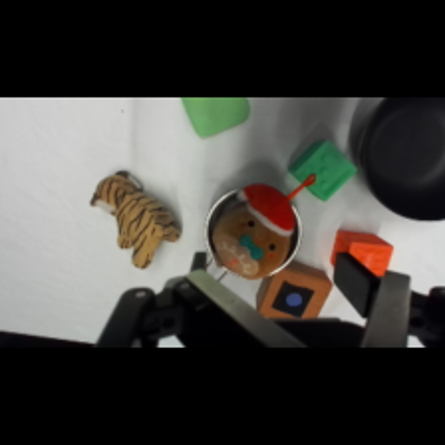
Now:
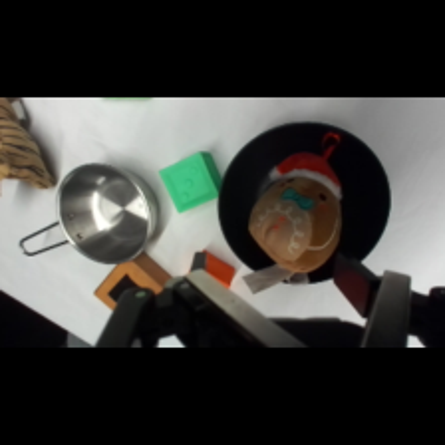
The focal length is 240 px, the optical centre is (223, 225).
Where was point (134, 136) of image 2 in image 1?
[240, 158]
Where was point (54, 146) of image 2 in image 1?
[170, 199]
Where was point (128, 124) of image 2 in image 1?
[232, 150]
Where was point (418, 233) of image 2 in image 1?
out of view
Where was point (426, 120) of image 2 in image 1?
out of view
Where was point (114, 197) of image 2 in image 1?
hidden
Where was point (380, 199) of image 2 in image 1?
out of view
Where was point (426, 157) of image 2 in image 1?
out of view
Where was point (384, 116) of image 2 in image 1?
out of view
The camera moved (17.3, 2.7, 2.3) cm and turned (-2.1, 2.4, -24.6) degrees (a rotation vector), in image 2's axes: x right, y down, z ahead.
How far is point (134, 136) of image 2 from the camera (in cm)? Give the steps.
In image 1: (240, 158)
Lens distortion: small
Without the rotation = (240, 158) rotated by (2.1, -2.4, 24.6) degrees = (259, 160)
Shift in x = 259 - 134 = 125 px
Pixels from centre = 259 - 223 = 36 px
Depth = (focal length * move right - pixels from centre * move ahead) / shift = (240 * 17.3 - 36 * 2.3) / 125 = (4152 - 82.8) / 125 = 4069.2 / 125 = 32.6 cm
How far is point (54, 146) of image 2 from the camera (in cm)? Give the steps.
In image 1: (170, 199)
Lens distortion: small
Without the rotation = (170, 199) rotated by (2.1, -2.4, 24.6) degrees = (177, 168)
Shift in x = 177 - 54 = 123 px
Pixels from centre = 177 - 223 = -46 px
Depth = (focal length * move right - pixels from centre * move ahead) / shift = (240 * 17.3 - (-46) * 2.3) / 123 = (4152 - (-105.8)) / 123 = 4257.8 / 123 = 34.6 cm
